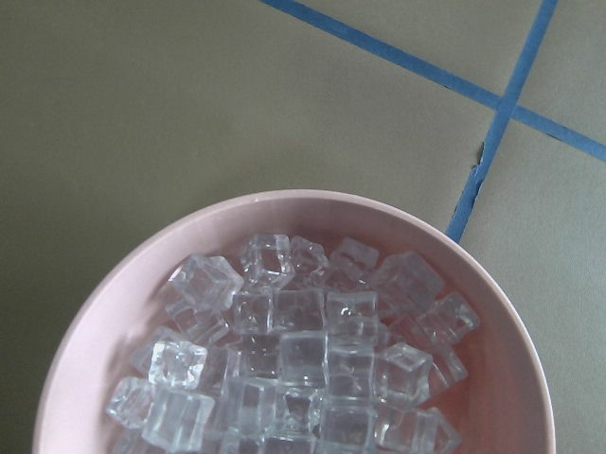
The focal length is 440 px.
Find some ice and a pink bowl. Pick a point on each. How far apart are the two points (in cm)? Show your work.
Ice: pixel (206, 281), depth ≈ 21.1 cm
Pink bowl: pixel (499, 409), depth ≈ 20.0 cm
Difference in the image plane ≈ 14.8 cm
Depth difference = 21.1 - 20.0 = 1.1 cm
Total distance = √(difference in the image plane² + depth difference²) = √(14.8² + 1.1²) = 14.8 cm
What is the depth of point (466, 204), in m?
0.281
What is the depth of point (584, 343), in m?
0.277
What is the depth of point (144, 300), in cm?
20.8
